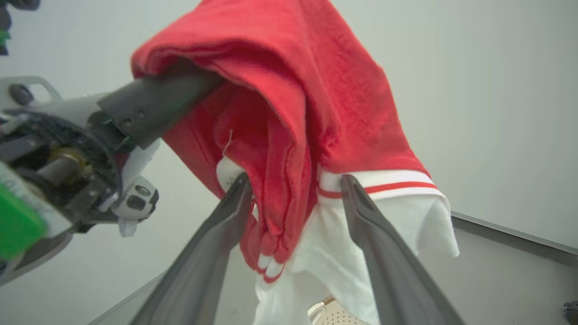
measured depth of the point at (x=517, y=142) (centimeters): 54
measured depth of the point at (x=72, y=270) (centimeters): 48
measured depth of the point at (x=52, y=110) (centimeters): 7
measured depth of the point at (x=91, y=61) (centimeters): 49
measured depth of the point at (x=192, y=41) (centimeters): 8
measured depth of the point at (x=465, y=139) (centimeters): 61
